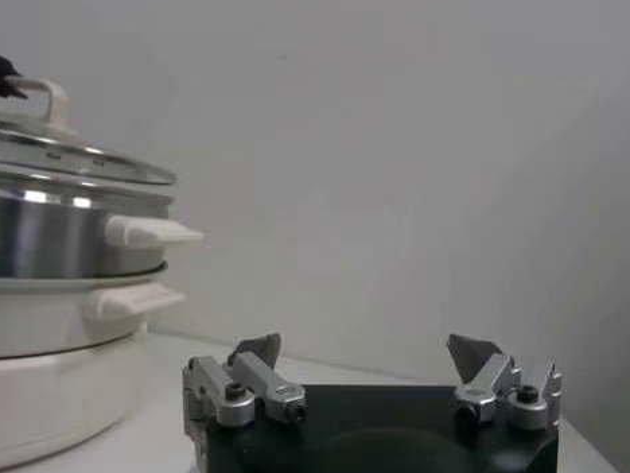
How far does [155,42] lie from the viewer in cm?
73.1

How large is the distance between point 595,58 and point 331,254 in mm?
492

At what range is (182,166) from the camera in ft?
2.392

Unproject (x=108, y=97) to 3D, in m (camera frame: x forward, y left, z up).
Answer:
(0.746, 0.338, 0.228)

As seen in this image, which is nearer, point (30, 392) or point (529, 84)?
point (30, 392)

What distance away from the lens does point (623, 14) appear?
0.615m

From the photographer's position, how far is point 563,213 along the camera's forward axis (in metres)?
0.640

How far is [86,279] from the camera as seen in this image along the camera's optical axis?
14.12 inches

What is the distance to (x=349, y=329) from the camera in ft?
2.277

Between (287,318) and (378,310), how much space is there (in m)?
0.147

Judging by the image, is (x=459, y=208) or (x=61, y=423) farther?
(x=459, y=208)

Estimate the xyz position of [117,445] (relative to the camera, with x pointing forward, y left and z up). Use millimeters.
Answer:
(401, 175, -186)

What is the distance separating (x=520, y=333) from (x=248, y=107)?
1.814 ft

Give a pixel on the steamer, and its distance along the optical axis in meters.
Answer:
(19, 244), 0.324 meters

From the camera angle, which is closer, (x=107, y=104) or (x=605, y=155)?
(x=605, y=155)

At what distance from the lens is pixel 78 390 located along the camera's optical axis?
0.371 m

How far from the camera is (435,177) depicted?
66.7 cm

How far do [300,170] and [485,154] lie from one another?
0.935 feet
